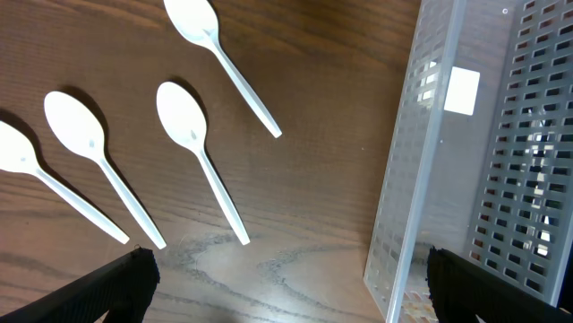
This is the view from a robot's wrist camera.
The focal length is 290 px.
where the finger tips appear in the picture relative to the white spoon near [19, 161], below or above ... below
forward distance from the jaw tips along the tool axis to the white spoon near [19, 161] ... 159 mm
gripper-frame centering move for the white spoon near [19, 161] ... 240 mm to the left, 40 mm down
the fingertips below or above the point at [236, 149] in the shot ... below
